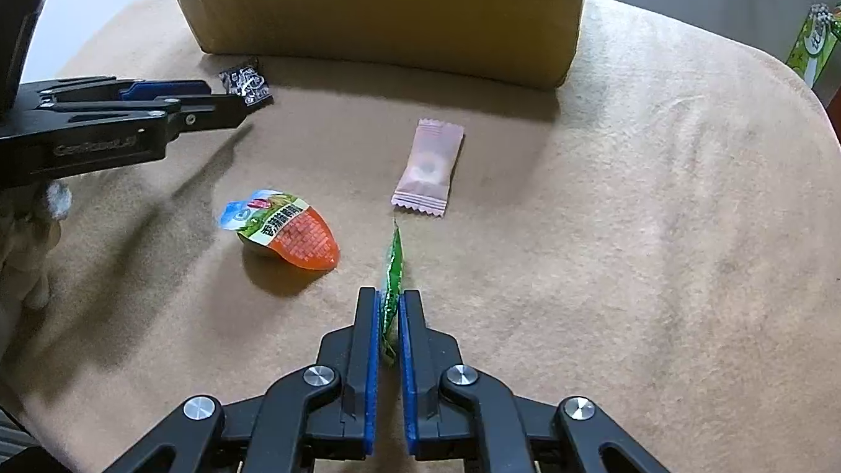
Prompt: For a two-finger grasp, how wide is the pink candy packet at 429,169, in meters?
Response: Close to 0.021 meters.

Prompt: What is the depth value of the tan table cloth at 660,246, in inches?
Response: That's 5.1 inches.

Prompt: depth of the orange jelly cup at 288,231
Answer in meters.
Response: The camera is 0.138 meters from the orange jelly cup at 288,231.

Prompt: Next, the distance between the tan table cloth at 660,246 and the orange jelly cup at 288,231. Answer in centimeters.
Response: I'd say 15.3 centimeters.

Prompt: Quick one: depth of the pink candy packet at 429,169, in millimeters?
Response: The camera is 164 millimeters from the pink candy packet at 429,169.

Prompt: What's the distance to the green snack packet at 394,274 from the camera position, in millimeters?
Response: About 138 millimeters.

